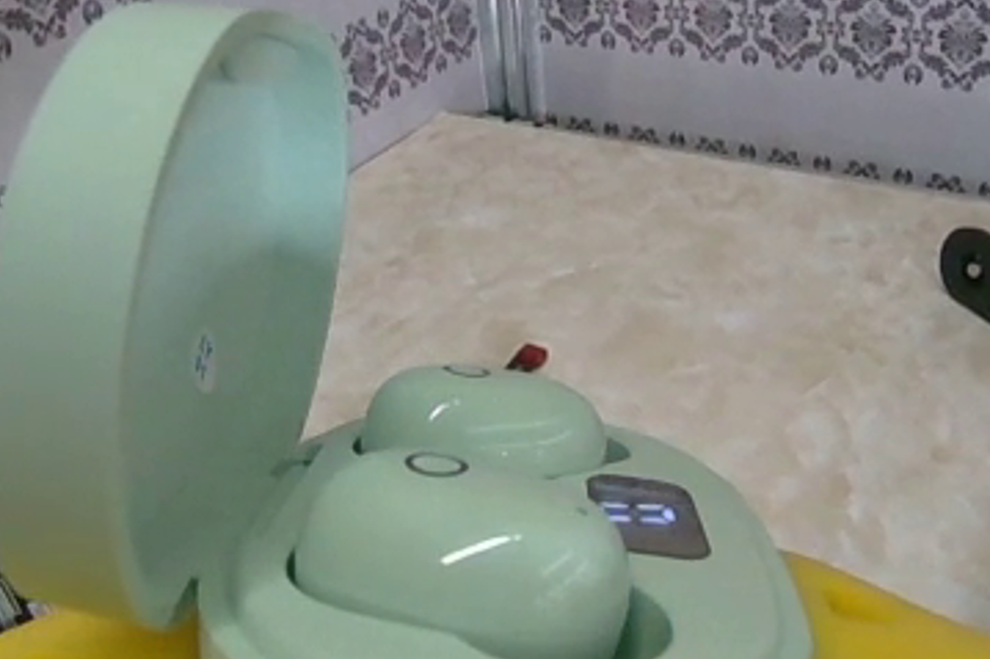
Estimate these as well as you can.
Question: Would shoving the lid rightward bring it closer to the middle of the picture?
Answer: Yes

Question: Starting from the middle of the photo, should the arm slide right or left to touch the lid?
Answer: Left

